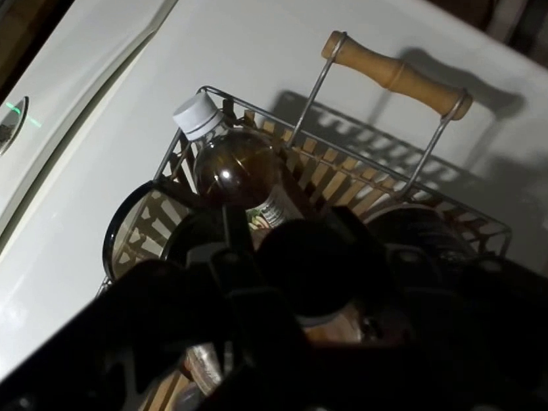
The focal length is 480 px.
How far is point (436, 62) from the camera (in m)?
0.465
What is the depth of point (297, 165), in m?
0.375
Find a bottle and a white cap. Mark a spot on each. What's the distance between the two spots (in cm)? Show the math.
Bottle: pixel (240, 168), depth ~ 33.8 cm
White cap: pixel (198, 116), depth ~ 33.2 cm
Gap in the image plane ~ 4.6 cm
Depth gap = 33.8 - 33.2 = 0.6 cm
Straight-line distance = sqrt(gap in the image plane**2 + depth gap**2) = sqrt(4.6**2 + 0.6**2) = 4.6 cm
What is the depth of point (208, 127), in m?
0.334
